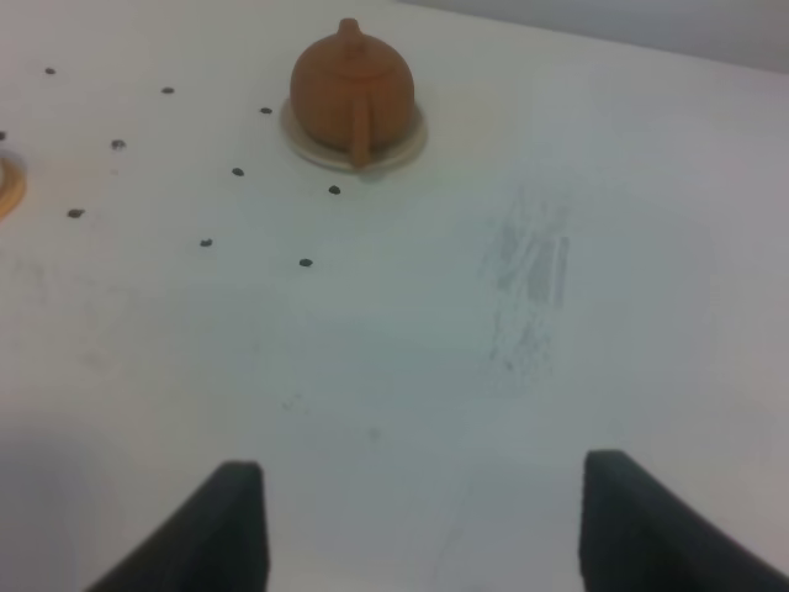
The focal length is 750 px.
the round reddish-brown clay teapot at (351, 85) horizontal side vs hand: left
